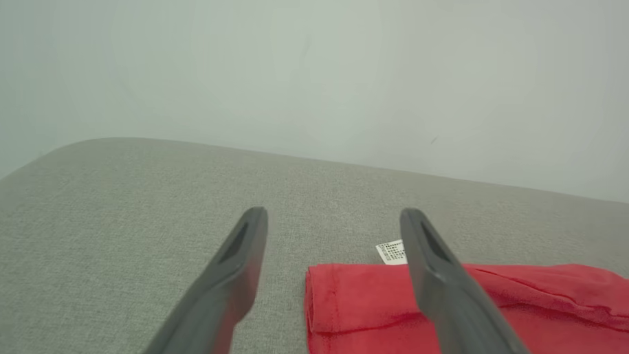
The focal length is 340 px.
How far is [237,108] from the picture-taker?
0.630 meters

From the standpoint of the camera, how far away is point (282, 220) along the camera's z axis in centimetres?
31.2

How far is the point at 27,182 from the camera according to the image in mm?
346

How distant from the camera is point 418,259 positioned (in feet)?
0.279

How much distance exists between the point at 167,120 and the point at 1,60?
295mm

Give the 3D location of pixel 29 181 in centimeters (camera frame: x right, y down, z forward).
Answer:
(-30.0, 0.4, 34.9)

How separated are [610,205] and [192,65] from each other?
2.311ft

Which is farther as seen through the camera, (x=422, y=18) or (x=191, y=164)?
(x=422, y=18)

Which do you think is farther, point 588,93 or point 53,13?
point 588,93

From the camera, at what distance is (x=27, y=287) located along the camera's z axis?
0.221 meters

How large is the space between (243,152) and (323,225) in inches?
8.05

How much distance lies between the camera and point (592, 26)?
573 mm

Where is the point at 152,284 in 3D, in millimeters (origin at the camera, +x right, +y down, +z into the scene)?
(-116, 76, 233)

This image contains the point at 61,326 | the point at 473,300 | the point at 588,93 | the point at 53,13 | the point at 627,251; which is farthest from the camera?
the point at 588,93

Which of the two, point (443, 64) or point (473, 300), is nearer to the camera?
point (473, 300)

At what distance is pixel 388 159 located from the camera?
2.209 ft

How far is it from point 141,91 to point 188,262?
1.553 feet

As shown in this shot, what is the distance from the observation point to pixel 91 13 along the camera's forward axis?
0.562 m

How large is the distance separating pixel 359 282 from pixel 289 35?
0.481 meters

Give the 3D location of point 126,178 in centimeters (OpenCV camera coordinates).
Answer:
(-20.2, 0.2, 36.2)

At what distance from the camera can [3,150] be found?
2.160 feet

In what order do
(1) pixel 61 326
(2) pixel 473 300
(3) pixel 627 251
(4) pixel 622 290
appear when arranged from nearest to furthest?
(2) pixel 473 300 < (1) pixel 61 326 < (4) pixel 622 290 < (3) pixel 627 251

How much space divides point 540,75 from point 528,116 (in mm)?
75
